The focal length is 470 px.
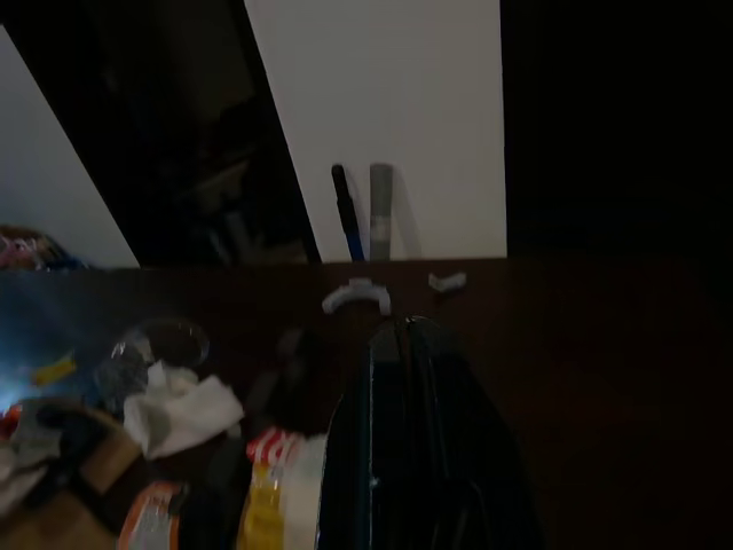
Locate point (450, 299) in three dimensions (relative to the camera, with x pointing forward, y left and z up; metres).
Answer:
(0.491, -0.092, -0.032)

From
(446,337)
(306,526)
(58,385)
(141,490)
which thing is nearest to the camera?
(446,337)

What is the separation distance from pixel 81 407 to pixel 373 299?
29.5 cm

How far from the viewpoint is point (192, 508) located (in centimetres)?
26.7

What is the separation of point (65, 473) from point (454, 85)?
1.834ft

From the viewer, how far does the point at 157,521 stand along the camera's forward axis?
264mm

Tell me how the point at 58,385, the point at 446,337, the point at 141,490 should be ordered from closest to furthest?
the point at 446,337 → the point at 141,490 → the point at 58,385

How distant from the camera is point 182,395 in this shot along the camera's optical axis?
406mm

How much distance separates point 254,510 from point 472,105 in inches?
20.00

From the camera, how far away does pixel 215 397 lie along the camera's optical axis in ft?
1.29

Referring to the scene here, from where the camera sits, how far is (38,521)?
31.1 centimetres

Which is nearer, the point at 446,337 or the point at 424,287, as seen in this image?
the point at 446,337

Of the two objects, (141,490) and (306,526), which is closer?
(306,526)

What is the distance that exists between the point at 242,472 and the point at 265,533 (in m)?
0.07

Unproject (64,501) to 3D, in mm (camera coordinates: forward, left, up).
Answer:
(324, 211, -164)

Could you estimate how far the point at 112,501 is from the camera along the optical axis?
324mm

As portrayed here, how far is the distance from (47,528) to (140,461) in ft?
0.21

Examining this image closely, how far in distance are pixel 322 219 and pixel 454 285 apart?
341 millimetres

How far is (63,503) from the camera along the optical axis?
322mm

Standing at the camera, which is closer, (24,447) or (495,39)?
(24,447)

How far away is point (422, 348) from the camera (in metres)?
0.09

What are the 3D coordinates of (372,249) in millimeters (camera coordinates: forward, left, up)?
(756, -13, 33)

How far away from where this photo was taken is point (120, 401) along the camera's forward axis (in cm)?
40.4
